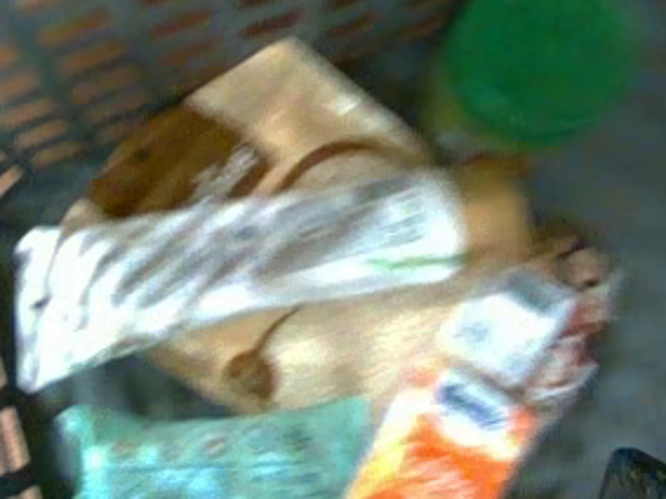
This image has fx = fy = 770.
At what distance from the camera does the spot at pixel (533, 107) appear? around 0.313 meters
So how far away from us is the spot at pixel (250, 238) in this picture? around 0.316 meters
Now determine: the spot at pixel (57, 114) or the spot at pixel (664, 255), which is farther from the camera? the spot at pixel (664, 255)
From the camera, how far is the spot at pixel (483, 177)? around 0.339 meters
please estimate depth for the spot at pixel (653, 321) around 0.377 meters
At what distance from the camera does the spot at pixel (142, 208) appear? around 0.340 meters
